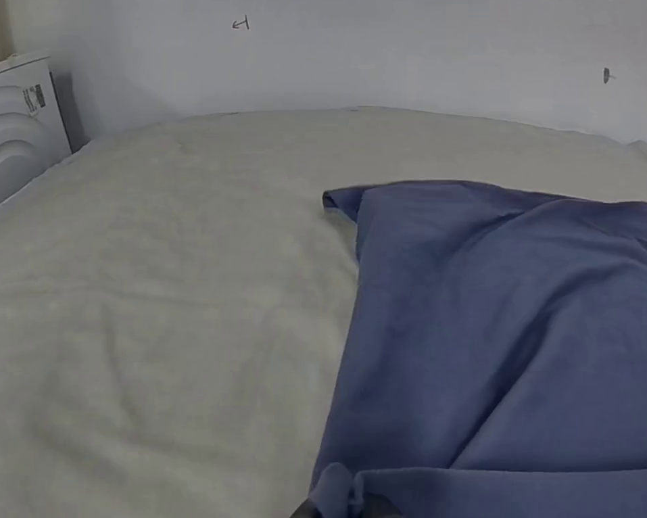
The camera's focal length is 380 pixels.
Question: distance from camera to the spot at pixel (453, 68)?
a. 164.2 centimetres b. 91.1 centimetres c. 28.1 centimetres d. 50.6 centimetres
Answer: b

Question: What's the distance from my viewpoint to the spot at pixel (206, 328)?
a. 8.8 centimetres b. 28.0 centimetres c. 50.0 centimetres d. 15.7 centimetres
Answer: b

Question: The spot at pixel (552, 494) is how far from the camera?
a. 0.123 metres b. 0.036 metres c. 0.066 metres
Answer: a

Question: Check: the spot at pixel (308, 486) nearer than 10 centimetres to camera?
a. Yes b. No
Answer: b

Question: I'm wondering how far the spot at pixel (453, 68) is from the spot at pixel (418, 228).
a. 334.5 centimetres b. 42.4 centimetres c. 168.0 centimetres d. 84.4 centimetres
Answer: d

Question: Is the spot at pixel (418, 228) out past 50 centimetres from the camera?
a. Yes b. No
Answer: b

